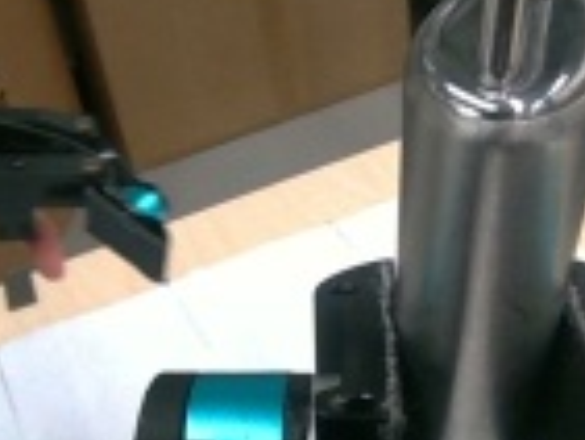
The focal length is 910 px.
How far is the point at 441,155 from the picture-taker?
0.075 metres

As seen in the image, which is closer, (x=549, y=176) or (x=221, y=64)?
(x=549, y=176)

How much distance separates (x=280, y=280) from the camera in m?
0.634

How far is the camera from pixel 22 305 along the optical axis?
26.03 inches

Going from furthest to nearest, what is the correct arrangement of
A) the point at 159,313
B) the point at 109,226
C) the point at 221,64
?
the point at 221,64 → the point at 159,313 → the point at 109,226

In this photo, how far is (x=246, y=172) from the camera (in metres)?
2.044

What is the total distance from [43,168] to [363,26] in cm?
191.0

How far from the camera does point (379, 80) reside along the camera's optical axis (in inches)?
90.08

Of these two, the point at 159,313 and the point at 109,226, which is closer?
the point at 109,226

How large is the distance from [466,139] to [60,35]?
195.2 cm

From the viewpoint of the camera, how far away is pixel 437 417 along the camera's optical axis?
0.092m

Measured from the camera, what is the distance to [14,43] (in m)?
1.732

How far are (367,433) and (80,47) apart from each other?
6.446 ft

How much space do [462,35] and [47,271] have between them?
1.050 ft

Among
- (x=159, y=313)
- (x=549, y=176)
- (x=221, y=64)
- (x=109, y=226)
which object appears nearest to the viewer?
(x=549, y=176)

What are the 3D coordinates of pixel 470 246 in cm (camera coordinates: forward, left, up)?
(7.9, -1.6, -0.2)

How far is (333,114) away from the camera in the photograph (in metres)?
2.217

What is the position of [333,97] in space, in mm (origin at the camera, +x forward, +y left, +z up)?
(2236, -106, 294)

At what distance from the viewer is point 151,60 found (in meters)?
1.955

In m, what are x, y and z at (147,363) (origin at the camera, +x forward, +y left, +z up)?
(0.583, 0.092, -0.093)

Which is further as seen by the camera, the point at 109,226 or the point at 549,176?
the point at 109,226

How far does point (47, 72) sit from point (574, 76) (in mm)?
1878
